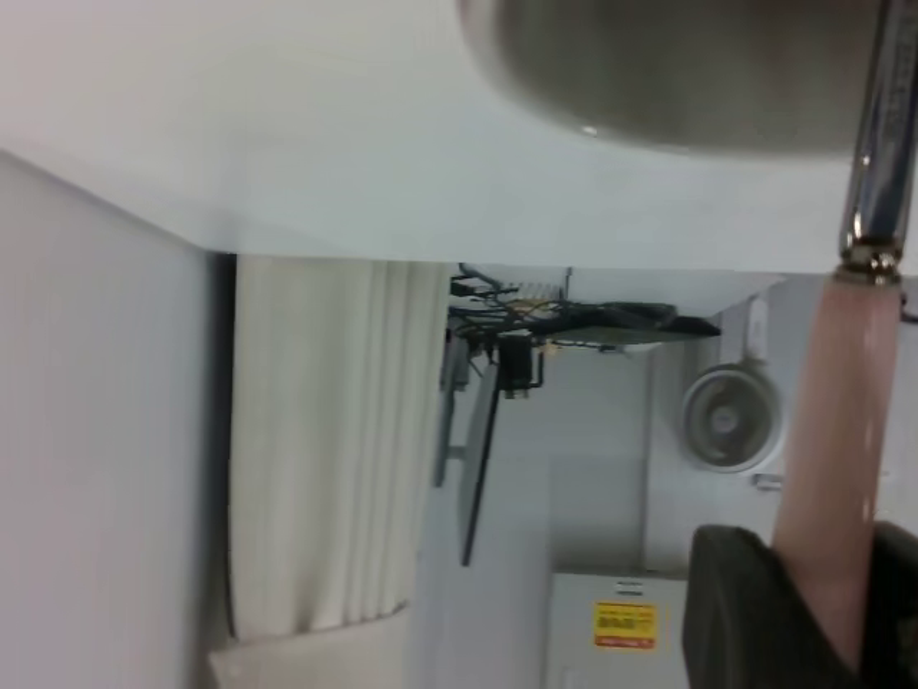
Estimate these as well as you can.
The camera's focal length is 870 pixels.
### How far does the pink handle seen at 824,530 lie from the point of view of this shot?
approx. 4.5 inches

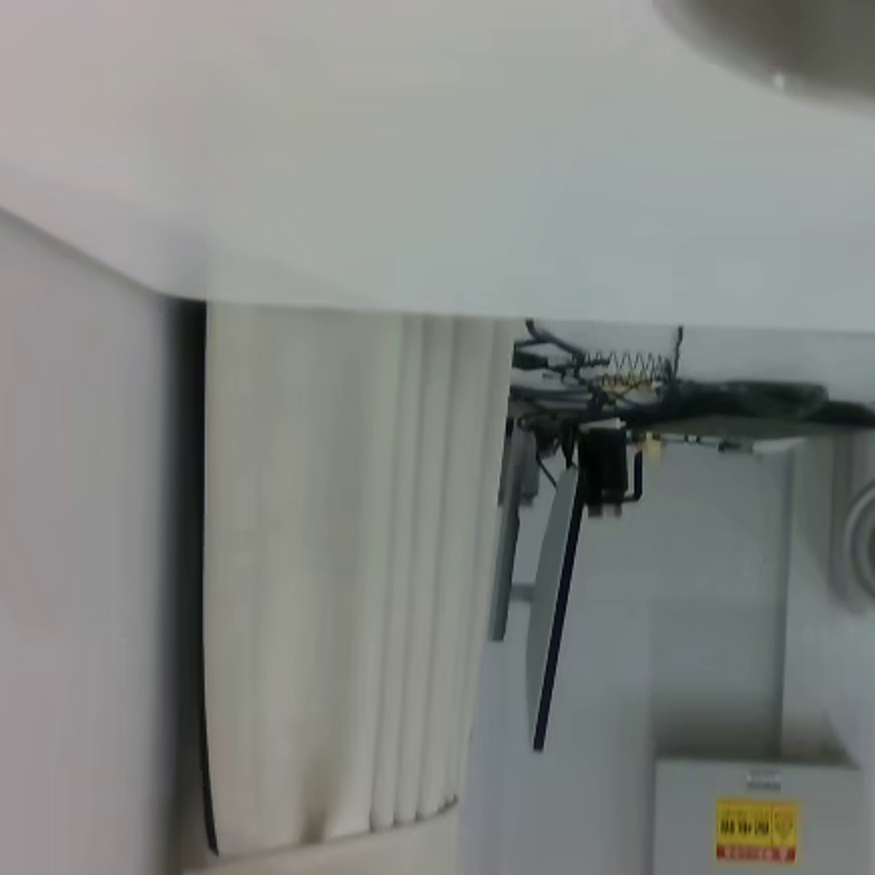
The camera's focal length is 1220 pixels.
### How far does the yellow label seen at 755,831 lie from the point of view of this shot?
approx. 94.5 inches

